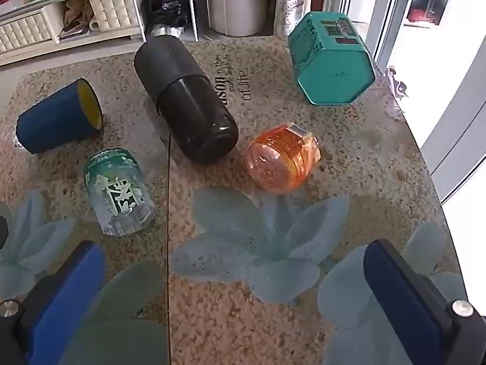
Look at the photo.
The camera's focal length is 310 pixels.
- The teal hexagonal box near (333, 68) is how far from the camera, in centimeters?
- Approximately 35.9 centimeters.
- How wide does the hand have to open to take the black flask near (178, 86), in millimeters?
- I'd say 69 millimeters.
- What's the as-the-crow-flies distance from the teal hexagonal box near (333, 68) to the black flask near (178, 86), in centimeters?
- About 18.7 centimeters, straight-line.
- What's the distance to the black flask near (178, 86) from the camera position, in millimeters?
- It's about 344 millimeters away.
